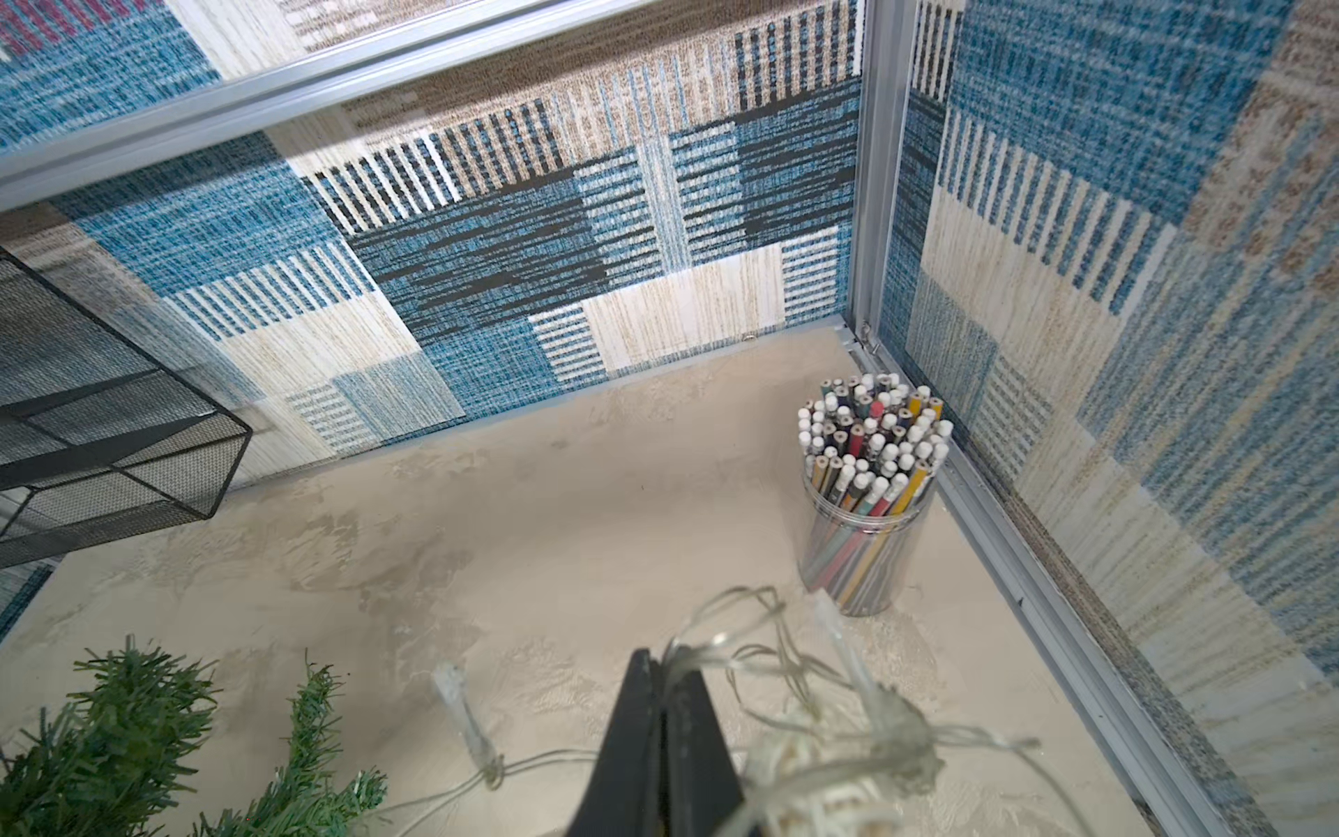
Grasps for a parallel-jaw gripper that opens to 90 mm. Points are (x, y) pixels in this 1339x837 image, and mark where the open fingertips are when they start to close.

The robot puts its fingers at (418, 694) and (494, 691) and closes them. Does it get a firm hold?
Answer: Yes

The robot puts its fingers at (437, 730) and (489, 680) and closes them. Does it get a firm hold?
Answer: Yes

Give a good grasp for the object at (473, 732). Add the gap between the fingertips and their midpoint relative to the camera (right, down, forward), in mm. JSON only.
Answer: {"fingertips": [[438, 725], [481, 688]], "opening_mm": 41, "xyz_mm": [-176, 238, 410]}

